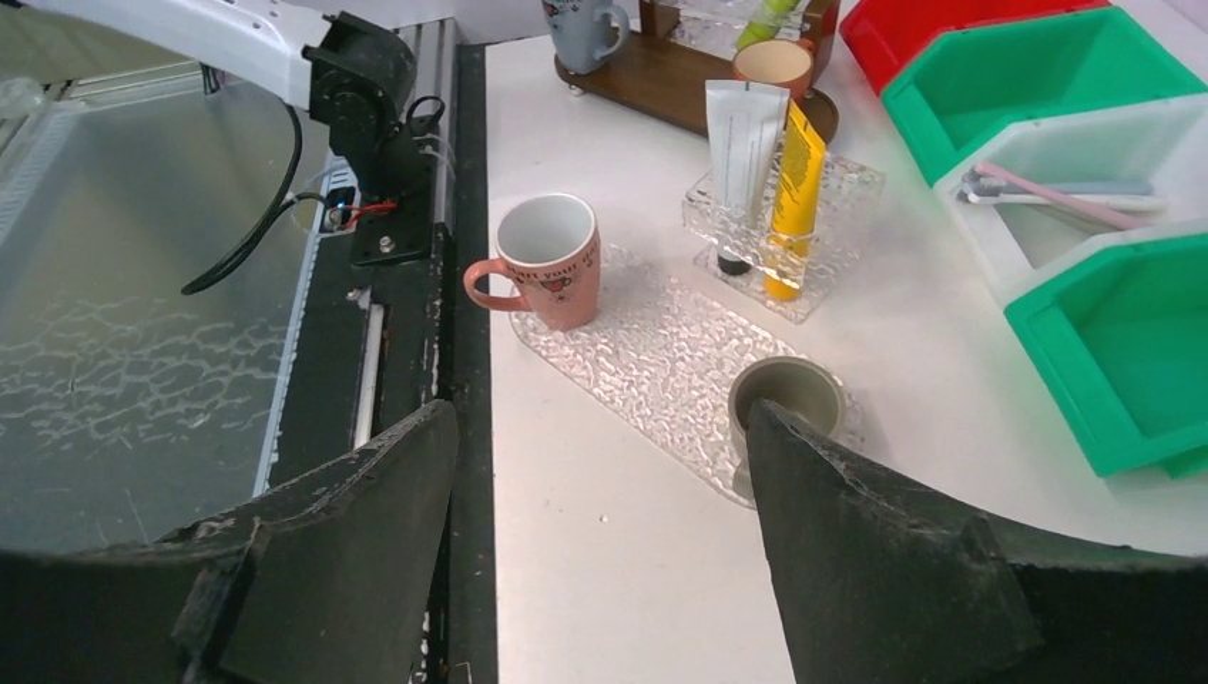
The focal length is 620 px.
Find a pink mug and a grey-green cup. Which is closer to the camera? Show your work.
Pink mug: at (547, 238), depth ≈ 43.8 cm
Grey-green cup: at (787, 381), depth ≈ 38.0 cm
Compare the depths: 38.0 < 43.8
Closer to the camera: grey-green cup
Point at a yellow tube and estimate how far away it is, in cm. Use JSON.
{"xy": [794, 214], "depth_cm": 38.8}
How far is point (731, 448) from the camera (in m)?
0.403
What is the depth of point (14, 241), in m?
0.620
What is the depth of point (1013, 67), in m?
0.525
